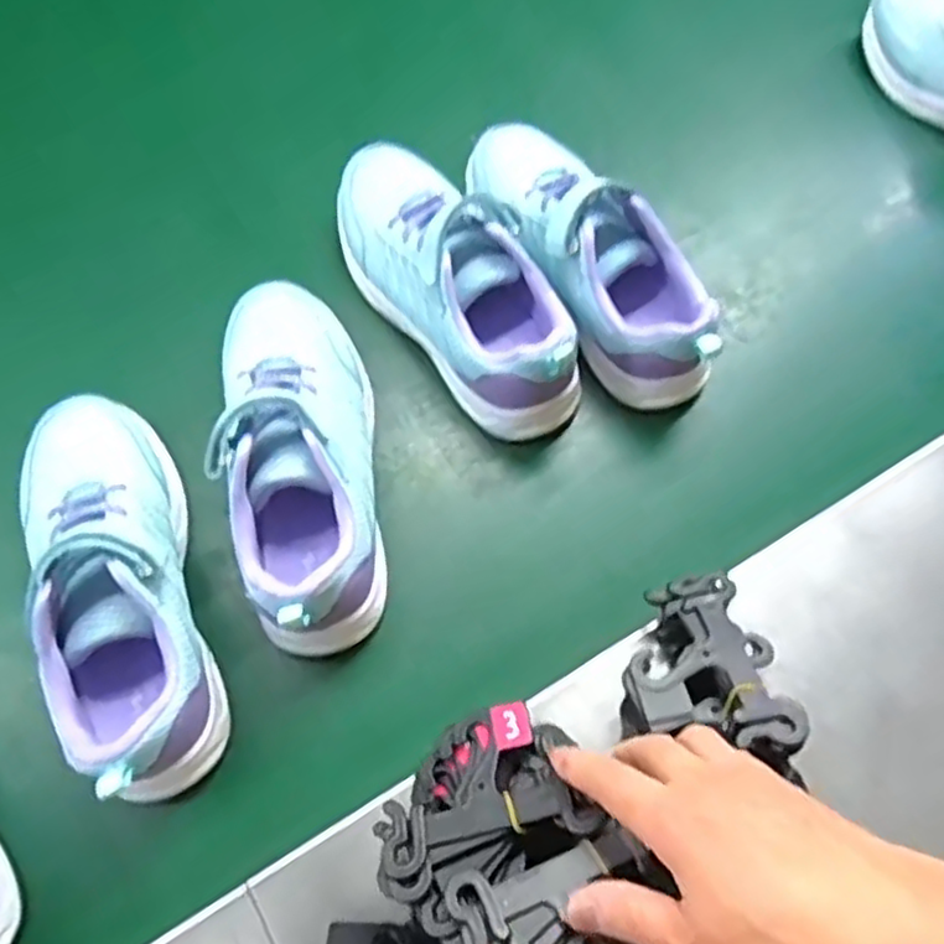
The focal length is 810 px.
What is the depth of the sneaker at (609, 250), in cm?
55.4
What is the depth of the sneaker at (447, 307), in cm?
53.6
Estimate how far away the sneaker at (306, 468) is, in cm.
48.1
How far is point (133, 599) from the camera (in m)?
0.413
